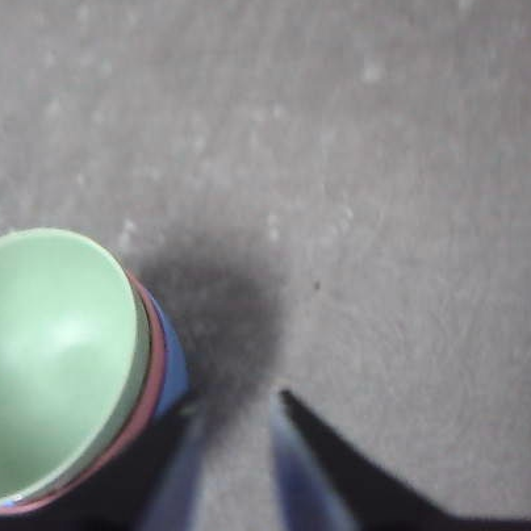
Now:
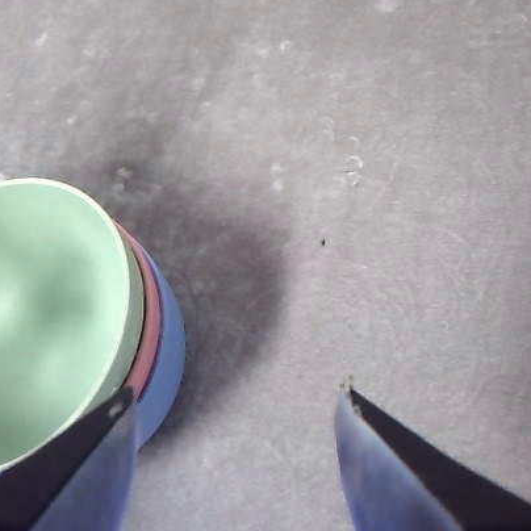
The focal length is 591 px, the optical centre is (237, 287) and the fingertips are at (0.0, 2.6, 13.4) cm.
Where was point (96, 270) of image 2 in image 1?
[105, 314]
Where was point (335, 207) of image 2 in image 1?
[328, 253]
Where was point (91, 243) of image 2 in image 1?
[101, 289]
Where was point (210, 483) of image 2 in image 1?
[211, 516]
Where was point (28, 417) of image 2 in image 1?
[35, 451]
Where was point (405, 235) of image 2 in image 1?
[393, 278]
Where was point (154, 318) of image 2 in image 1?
[159, 358]
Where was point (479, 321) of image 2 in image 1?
[464, 356]
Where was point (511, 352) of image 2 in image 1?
[496, 385]
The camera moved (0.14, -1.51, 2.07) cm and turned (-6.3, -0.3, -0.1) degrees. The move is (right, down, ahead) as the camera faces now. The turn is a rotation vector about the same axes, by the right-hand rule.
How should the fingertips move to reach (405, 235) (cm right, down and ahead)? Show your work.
In image 1: (393, 278)
Lens distortion: small
Without the rotation = (393, 278) rotated by (6.3, 0.3, 0.1) degrees = (398, 213)
Parallax in y = 213 − 235 = -22 px
Pixels from centre = 213 − 287 = -74 px
Depth = (focal length × move down − pixels from centre × move ahead) / parallax = (591 × (-1.51) − (-74) × 2.07) / (-22) = (-892.41 − (-153.18)) / (-22) = -739.23 / (-22) = 33.6 cm
Right of the camera = (x − centre x) × depth / focal length = (405 − 237) × 33.6 / 591 = 9.6 cm
Down from the camera = (y − centre y) × depth / focal length = (235 − 287) × 33.6 / 591 = -3.0 cm
Offset = (right, down, depth) − fingertips = (9.6, -3.0, 33.6) − (0.0, 2.6, 13.4) = (9.6, -5.6, 20.2) cm
Between the fingers? no
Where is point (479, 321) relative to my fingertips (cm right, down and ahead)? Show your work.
In image 1: (464, 356)
Lens distortion: small
Without the rotation = (464, 356) rotated by (6.3, 0.3, 0.1) degrees = (466, 291)
Parallax in y = 291 − 321 = -30 px
Pixels from centre = 291 − 287 = 4 px
Depth = (focal length × move down − pixels from centre × move ahead) / parallax = (591 × (-1.51) − 4 × 2.07) / (-30) = (-892.41 − 8.28) / (-30) = -900.69 / (-30) = 30.0 cm
Right of the camera = (x − centre x) × depth / focal length = (479 − 237) × 30.0 / 591 = 12.3 cm
Down from the camera = (y − centre y) × depth / focal length = (321 − 287) × 30.0 / 591 = 1.7 cm
Offset = (right, down, depth) − fingertips = (12.3, 1.7, 30.0) − (0.0, 2.6, 13.4) = (12.3, -0.9, 16.6) cm
Between the fingers? no
